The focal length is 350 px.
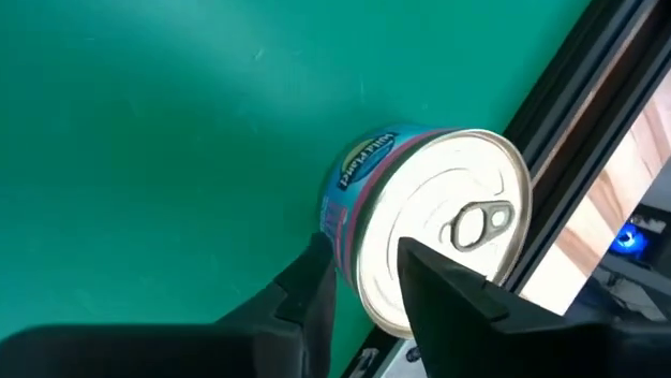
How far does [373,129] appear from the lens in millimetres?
161

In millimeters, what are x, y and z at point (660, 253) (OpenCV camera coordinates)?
(1165, 233, 1224)

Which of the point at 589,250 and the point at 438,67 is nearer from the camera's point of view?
the point at 438,67

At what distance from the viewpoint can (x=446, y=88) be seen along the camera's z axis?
17.3cm

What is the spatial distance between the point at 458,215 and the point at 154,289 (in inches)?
4.93

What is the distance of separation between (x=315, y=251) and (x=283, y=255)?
7.0 cm

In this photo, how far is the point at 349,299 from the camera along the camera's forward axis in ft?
0.589

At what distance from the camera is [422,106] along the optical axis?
16.9cm

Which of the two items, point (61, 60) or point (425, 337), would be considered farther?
point (61, 60)

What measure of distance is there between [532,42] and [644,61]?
0.296ft

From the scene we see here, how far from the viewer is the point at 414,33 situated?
15.6 cm

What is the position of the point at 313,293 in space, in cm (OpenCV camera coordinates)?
(-0.4, 2.0, 6.8)

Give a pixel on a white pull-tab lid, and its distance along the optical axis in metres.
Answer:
(431, 229), 0.137 metres

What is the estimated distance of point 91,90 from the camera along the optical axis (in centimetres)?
11.1

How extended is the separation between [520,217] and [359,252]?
86 millimetres

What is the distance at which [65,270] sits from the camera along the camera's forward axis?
0.122 m

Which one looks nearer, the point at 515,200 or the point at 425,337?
the point at 425,337

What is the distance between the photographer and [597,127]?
0.704 feet
